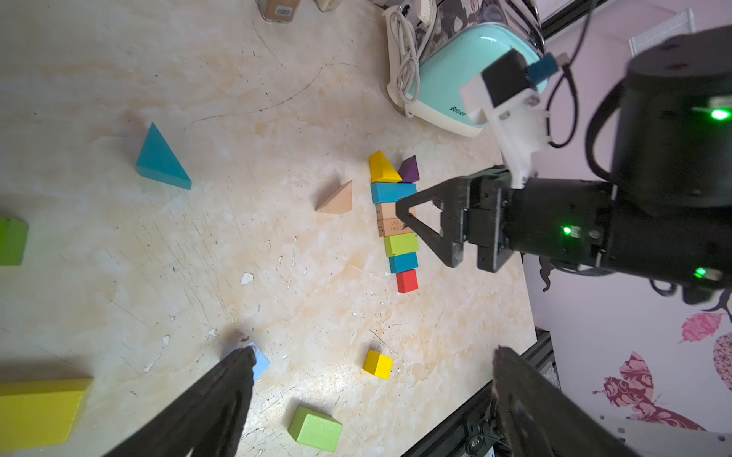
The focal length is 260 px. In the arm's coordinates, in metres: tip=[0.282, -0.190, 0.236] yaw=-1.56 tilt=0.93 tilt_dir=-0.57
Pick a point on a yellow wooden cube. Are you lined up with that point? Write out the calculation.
Yellow wooden cube: at (377, 365)
Where the gripper would land if lowered straight down: (241, 318)
Error right in the image ≈ 0.162 m
Error up in the image ≈ -0.061 m
Image right, in the arm's axes = (cos(yaw), sin(yaw)) = (cos(-1.56), sin(-1.56)) = (0.011, -1.000)
Image up, in the arm's axes = (-sin(yaw), cos(yaw)) = (1.000, 0.011)
Move = error right × image right + error up × image up = 0.162 × (0.011, -1.000) + (-0.061) × (1.000, 0.011) = (-0.059, -0.163) m
New position = tip + move = (0.282, -0.190) + (-0.059, -0.163) = (0.223, -0.353) m
Distance to move = √((-0.059)² + (-0.163)²) = 0.173 m
Lined up (within 0.02 m)? 0.173 ≥ 0.02, so no
